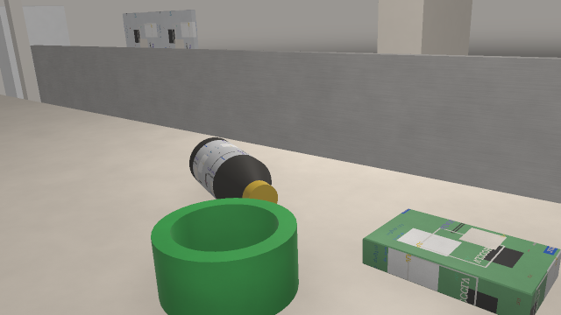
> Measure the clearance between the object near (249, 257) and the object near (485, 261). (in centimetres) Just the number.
5.3
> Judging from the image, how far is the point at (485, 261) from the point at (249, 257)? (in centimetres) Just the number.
16.2
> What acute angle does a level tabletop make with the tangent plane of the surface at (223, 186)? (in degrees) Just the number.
77
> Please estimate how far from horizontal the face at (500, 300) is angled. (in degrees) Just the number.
90
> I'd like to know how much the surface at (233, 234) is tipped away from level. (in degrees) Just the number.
90
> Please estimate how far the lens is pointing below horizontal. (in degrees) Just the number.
17
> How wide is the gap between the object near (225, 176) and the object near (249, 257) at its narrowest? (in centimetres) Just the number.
3.3
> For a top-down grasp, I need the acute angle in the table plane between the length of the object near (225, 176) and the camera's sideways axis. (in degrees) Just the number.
63
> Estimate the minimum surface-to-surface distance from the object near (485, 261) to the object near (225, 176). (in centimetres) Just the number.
9.8
